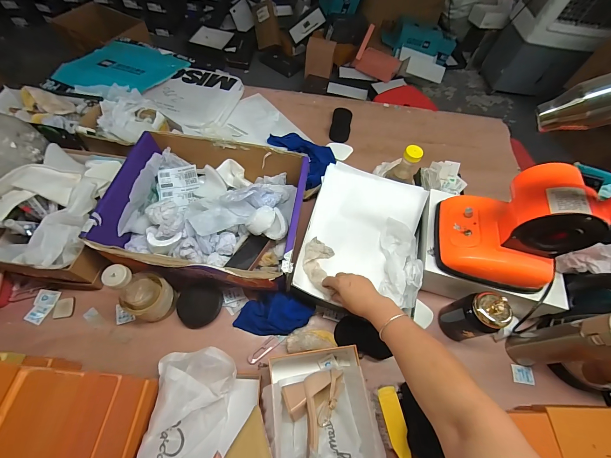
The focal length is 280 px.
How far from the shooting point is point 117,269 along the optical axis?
1.574 ft

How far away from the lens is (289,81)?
207.8 cm

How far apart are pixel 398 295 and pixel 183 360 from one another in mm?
463

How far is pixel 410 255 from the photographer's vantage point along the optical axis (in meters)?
0.642

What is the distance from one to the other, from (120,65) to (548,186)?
127.6cm

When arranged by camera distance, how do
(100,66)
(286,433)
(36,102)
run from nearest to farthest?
(286,433), (36,102), (100,66)

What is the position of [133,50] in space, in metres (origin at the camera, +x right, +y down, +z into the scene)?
(-0.640, -0.666, 1.052)

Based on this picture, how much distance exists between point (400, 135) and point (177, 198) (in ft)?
2.398

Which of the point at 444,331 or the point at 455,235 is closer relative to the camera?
the point at 455,235

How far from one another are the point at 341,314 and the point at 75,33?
2.182 metres

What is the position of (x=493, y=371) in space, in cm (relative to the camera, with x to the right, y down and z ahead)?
(41.0, 31.0, 61.6)

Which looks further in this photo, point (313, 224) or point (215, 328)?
point (313, 224)

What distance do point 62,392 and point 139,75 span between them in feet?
3.239

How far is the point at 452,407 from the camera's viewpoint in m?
0.321

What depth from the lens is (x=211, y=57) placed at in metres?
2.148

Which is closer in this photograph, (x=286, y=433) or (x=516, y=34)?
(x=286, y=433)

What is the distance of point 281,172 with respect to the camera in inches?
28.99

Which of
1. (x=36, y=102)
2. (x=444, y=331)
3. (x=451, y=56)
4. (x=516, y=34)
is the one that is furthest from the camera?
(x=451, y=56)

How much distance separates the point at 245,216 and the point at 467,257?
1.581ft

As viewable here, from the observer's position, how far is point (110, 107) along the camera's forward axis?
0.764 meters

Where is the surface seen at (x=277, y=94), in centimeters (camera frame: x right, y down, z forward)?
(-10.0, -48.2, 101.5)

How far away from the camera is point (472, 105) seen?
205.6 cm

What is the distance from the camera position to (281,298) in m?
0.609
